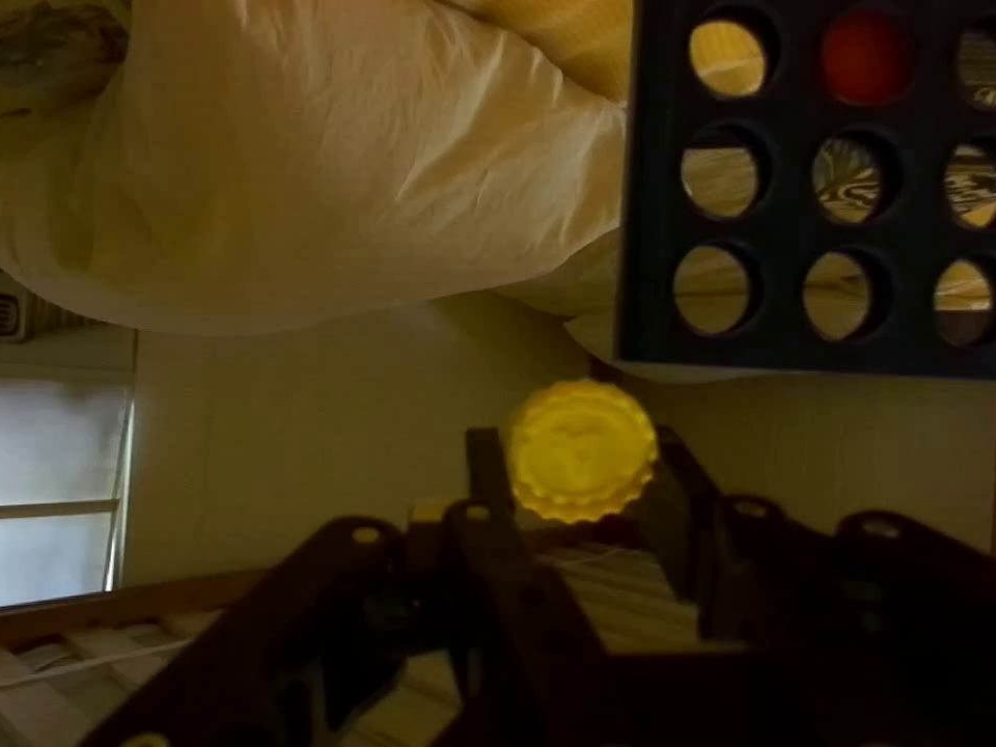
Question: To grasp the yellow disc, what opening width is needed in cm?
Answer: 3.1

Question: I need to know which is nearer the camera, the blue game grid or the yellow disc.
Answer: yellow disc

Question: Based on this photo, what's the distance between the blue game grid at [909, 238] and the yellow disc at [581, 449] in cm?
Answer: 12.1

